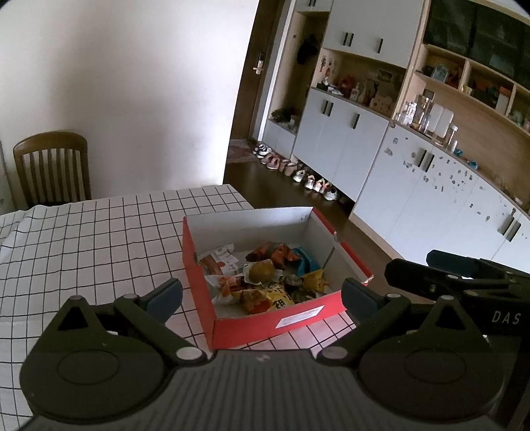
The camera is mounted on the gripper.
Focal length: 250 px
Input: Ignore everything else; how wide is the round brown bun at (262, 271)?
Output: ~4.4 centimeters.
